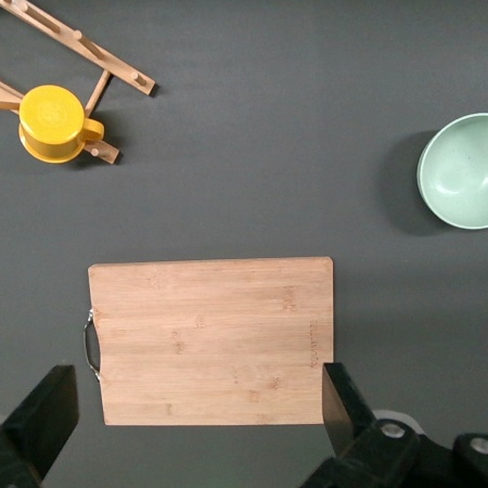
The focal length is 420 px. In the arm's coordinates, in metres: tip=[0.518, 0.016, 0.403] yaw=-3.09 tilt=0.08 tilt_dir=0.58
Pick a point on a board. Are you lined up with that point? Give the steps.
Board: at (208, 336)
Spot straight below the gripper: (241, 239)
Offset right in the picture ≈ -0.046 m
Offset up in the picture ≈ -0.134 m
Picture right, in the arm's axes = (cos(yaw), sin(yaw)) = (cos(-3.09), sin(-3.09)) = (-0.999, -0.052)
Picture up, in the arm's axes = (-sin(yaw), cos(yaw)) = (0.052, -0.999)
Move = offset right × picture right + offset up × picture up = -0.046 × (-0.999, -0.052) + (-0.134) × (0.052, -0.999) = (0.039, 0.136) m
Goal = tip + move = (0.518, 0.016) + (0.039, 0.136) = (0.557, 0.152) m
Length of the move = √(0.039² + 0.136²) = 0.141 m
Lined up (within 0.02 m)? 0.141 ≥ 0.02, so no
